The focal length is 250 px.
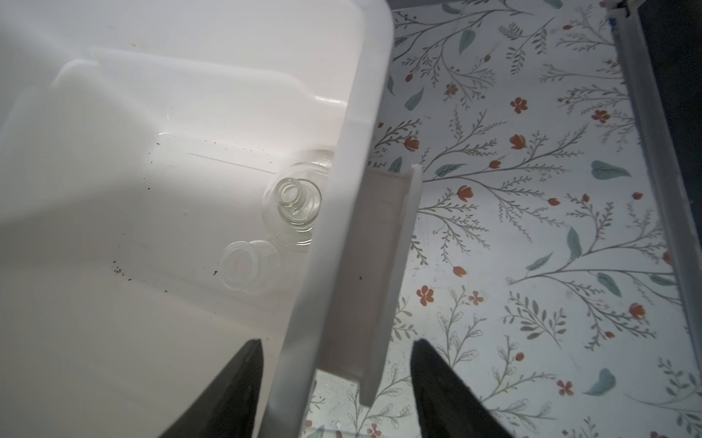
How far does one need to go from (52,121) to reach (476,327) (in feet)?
1.36

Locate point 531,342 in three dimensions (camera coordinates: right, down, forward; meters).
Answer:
(0.173, 0.108, 0.219)

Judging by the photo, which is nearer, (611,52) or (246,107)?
(246,107)

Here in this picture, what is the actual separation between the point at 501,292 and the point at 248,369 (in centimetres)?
24.0

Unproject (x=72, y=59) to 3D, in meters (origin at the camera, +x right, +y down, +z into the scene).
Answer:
(-0.222, -0.121, 0.205)

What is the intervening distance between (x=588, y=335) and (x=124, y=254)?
46.5 centimetres

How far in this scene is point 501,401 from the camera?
8.44 inches

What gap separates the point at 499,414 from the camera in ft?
0.70

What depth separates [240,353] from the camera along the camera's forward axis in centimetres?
8.0

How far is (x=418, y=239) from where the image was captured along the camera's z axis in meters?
0.25

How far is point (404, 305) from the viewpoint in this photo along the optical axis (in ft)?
0.79

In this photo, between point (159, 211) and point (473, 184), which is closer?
point (473, 184)

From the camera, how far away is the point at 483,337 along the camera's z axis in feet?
0.74

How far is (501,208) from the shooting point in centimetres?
24.5

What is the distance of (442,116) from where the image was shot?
0.894 ft

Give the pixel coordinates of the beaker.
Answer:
[243, 267]

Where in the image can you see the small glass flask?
(294, 204)

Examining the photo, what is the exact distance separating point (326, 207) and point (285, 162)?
19.9 centimetres

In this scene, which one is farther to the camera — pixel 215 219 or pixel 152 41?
pixel 215 219
